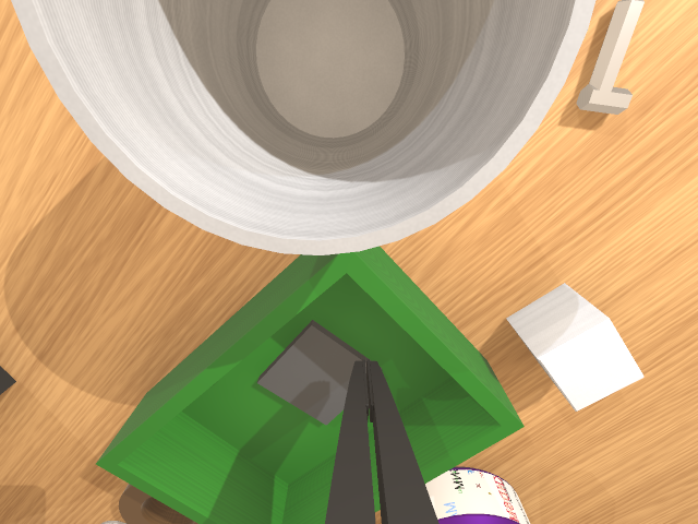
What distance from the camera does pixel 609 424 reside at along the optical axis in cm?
20.3

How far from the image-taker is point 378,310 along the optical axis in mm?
170

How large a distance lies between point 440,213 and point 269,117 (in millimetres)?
86

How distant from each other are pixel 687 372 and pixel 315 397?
0.20m

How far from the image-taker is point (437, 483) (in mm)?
206

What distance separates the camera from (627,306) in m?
0.17

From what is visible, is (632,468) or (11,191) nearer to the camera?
(11,191)

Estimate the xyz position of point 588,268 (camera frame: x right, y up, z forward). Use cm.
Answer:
(11.2, -0.3, 16.5)

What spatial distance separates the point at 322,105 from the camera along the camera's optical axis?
13.3 centimetres

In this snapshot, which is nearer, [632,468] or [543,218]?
[543,218]

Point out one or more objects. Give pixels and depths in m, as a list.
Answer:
- hex key (610, 62): 0.125 m
- tray (278, 443): 0.205 m
- block (576, 346): 0.143 m
- cup (308, 105): 0.133 m
- tile (313, 372): 0.178 m

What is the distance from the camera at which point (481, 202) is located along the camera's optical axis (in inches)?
5.99

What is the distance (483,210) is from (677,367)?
0.475ft

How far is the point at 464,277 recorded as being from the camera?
0.17m

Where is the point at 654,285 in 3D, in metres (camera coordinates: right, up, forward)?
(0.147, -0.011, 0.168)

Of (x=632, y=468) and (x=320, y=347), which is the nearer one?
(x=320, y=347)

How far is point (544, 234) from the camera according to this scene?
15.8 cm

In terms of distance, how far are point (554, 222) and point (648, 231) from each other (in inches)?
1.71
